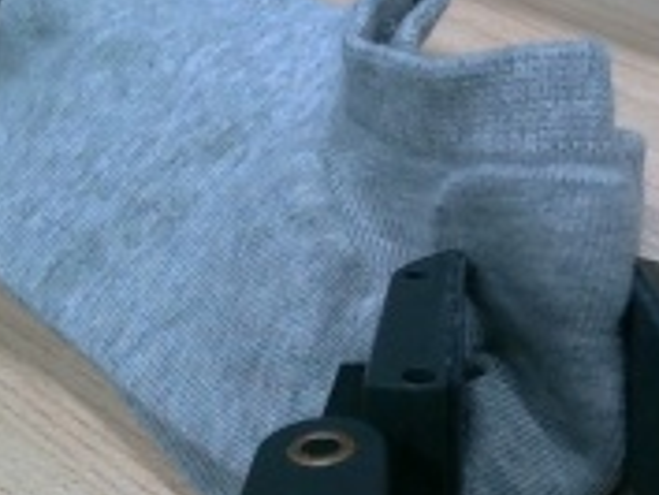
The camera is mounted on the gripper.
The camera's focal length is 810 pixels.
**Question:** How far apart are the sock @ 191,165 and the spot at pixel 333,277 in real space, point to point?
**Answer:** About 4 cm.

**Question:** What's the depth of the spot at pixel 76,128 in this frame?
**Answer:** 15 cm, roughly.

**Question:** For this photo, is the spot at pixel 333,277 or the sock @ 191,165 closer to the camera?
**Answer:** The spot at pixel 333,277 is the nearer one.

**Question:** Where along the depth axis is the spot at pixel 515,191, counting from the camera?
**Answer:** 9 cm, roughly.

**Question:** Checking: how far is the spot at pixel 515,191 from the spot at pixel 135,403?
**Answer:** It comes to 6 cm.

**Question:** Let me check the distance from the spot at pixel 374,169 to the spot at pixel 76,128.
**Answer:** Around 7 cm, point to point.

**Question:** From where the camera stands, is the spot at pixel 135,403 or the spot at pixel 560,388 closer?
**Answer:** The spot at pixel 560,388 is nearer the lens.

